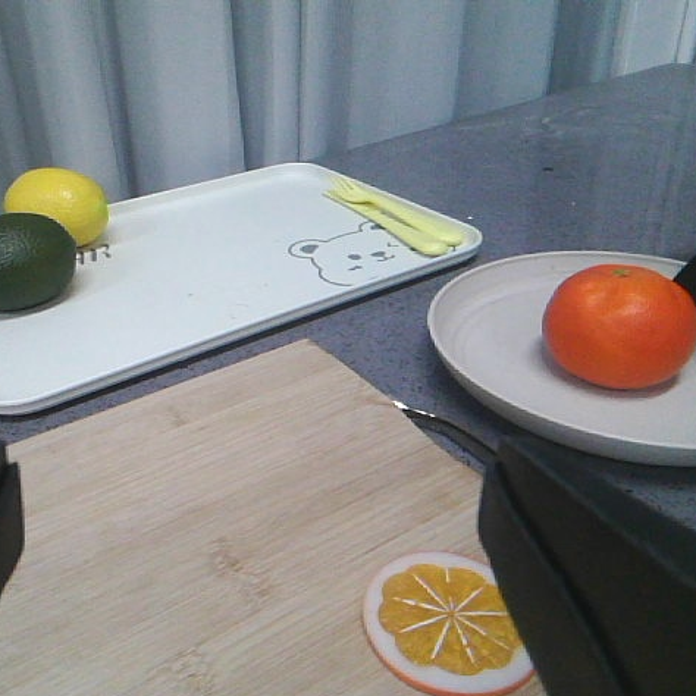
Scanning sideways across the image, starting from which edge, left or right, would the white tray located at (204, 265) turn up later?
right
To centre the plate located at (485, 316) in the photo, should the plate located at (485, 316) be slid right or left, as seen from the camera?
left
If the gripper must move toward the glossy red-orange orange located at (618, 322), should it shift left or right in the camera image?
right
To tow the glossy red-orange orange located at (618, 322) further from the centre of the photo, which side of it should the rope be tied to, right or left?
right
